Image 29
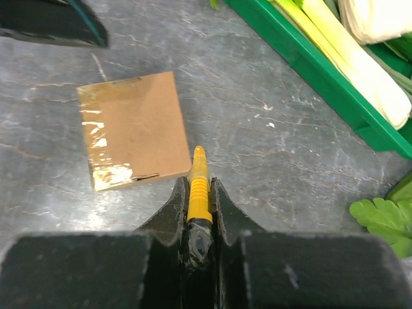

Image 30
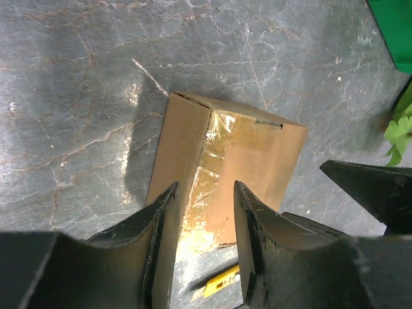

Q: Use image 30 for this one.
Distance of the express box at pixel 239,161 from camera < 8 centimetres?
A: no
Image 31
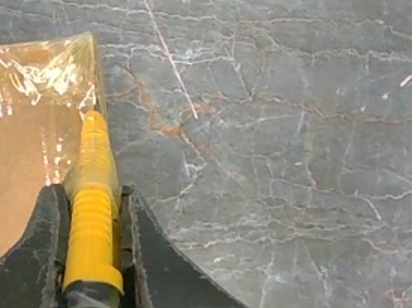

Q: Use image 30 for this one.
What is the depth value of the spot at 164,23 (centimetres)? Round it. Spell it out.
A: seventeen centimetres
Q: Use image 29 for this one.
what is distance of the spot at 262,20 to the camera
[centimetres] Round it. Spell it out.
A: thirty-two centimetres
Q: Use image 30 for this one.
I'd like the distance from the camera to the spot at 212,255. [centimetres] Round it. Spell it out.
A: thirty centimetres
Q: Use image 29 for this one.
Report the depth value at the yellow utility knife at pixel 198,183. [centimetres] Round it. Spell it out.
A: twelve centimetres
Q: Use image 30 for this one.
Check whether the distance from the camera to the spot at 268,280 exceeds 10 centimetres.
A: no
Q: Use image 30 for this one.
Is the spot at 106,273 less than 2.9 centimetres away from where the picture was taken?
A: no
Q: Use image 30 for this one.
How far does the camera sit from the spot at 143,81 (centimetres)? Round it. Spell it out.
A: eighteen centimetres
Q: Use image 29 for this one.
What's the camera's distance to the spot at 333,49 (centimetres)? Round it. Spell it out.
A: twenty-nine centimetres
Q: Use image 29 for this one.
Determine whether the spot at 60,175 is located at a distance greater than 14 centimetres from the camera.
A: yes
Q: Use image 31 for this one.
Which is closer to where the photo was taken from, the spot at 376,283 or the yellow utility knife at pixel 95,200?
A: the yellow utility knife at pixel 95,200
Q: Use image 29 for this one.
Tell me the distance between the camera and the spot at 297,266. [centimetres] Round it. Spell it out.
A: three centimetres
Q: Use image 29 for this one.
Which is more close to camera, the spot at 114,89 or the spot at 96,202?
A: the spot at 114,89
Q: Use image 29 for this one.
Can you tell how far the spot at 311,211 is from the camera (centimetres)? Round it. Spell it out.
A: thirty-three centimetres
